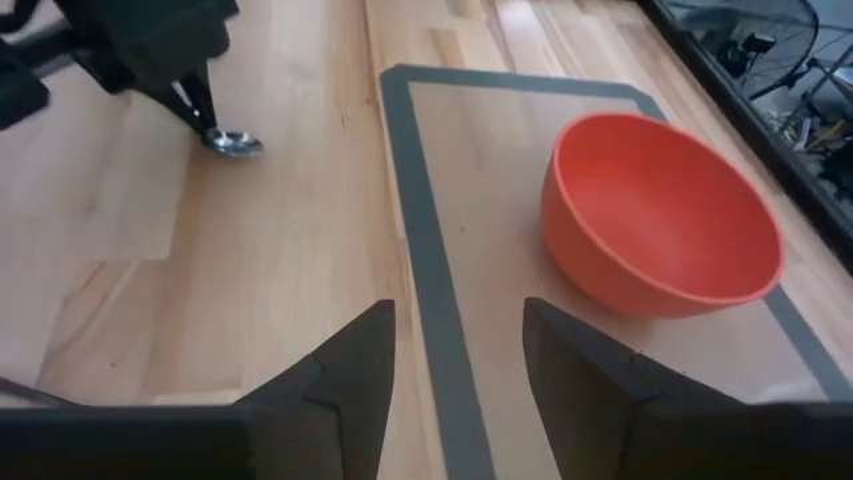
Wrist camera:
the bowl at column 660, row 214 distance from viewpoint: 33 cm
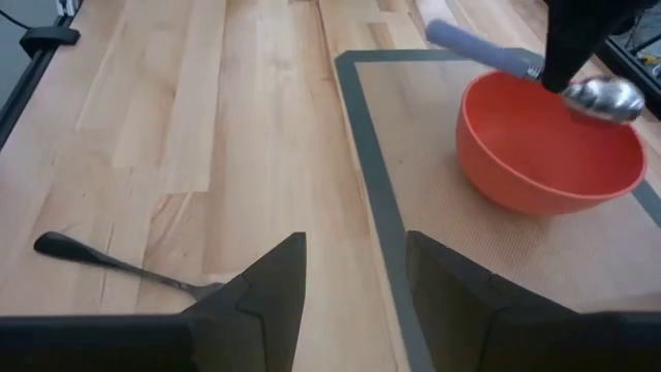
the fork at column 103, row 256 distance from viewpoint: 26 cm
